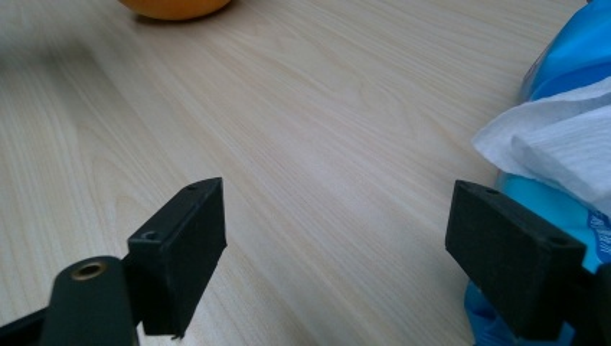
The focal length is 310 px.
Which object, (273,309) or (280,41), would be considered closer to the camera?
(273,309)

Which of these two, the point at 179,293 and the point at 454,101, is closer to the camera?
the point at 179,293

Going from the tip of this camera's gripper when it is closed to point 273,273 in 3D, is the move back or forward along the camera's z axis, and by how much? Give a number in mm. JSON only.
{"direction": "forward", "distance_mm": 39}

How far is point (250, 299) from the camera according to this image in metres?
0.144

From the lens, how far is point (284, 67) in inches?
10.21

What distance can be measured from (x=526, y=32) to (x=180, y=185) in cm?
31.3

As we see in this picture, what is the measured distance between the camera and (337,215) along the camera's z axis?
0.170 meters

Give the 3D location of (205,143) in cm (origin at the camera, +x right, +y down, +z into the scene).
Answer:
(-6.6, -2.0, 20.8)

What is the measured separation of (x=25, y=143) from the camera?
218 mm

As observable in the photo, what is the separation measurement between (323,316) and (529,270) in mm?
93

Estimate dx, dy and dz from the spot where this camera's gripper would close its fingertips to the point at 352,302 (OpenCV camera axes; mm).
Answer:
(12, 52, 29)

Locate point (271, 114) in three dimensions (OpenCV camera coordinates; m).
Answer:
(-0.024, -0.041, 0.224)

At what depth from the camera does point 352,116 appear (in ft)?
0.715

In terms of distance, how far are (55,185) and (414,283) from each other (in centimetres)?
21.5

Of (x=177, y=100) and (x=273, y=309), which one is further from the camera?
(x=177, y=100)

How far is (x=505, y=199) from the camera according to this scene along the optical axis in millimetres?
83

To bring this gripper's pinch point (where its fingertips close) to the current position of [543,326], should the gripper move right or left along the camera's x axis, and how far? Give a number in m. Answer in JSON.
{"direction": "right", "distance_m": 0.043}

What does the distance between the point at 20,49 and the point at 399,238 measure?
0.383 meters

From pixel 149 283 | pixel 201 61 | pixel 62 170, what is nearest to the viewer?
pixel 149 283

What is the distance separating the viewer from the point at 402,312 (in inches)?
5.42

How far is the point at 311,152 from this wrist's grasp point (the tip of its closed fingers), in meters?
0.089

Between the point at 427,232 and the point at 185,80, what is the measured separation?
0.214 metres

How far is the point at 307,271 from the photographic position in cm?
15.1

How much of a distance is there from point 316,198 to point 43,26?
363 mm

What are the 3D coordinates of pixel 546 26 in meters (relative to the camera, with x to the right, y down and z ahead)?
(0.217, -0.131, 0.279)

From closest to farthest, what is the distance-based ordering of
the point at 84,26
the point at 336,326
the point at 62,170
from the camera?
the point at 336,326, the point at 62,170, the point at 84,26

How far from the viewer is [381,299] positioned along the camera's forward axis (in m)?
0.142
